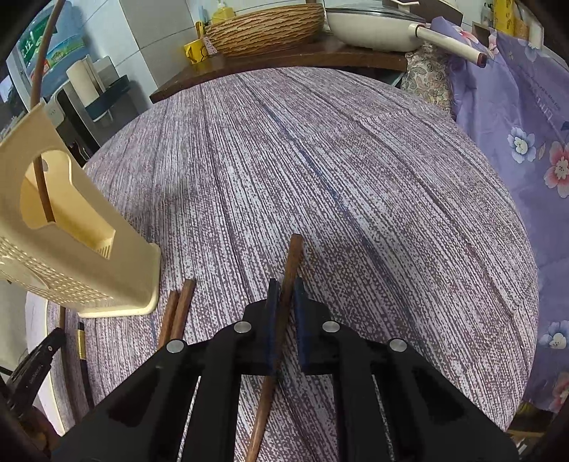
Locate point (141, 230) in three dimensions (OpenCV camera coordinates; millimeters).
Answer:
(-143, 1, 183)

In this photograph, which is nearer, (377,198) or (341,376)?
(341,376)

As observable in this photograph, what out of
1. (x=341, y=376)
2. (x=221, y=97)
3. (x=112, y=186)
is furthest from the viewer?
(x=221, y=97)

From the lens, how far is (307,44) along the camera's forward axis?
1.539 feet

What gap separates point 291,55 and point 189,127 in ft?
1.18

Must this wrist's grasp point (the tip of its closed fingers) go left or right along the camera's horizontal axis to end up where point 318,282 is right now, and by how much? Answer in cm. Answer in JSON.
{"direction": "right", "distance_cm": 1.9}

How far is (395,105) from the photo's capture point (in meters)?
0.23

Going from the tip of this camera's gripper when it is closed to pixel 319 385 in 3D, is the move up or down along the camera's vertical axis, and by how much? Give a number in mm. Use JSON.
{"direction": "down", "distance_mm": 51}

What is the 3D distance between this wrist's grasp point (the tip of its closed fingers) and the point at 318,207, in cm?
6.6

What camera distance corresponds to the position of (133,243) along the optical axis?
13.3cm

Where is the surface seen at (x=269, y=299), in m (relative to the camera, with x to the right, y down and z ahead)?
(-0.008, 0.033, 0.101)

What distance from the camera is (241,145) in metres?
0.22

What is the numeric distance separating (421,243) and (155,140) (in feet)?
1.20

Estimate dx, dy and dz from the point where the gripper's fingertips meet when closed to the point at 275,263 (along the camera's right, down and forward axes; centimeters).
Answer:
(-0.7, -1.4, 1.4)

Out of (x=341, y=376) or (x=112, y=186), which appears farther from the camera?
(x=112, y=186)

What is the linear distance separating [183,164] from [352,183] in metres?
0.18

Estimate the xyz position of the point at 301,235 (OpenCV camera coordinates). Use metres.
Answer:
(0.011, 0.004, 0.149)

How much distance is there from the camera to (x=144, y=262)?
140 millimetres

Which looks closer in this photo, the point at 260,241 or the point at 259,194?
the point at 260,241

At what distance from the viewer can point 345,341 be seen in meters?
0.07

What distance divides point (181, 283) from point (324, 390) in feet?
0.40

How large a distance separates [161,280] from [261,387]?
0.359ft

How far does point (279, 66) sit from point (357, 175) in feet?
1.51

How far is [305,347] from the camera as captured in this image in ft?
0.23

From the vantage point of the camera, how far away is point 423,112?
0.21m

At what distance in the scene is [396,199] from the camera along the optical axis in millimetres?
151

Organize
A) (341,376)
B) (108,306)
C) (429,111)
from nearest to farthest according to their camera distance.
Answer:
(341,376)
(108,306)
(429,111)
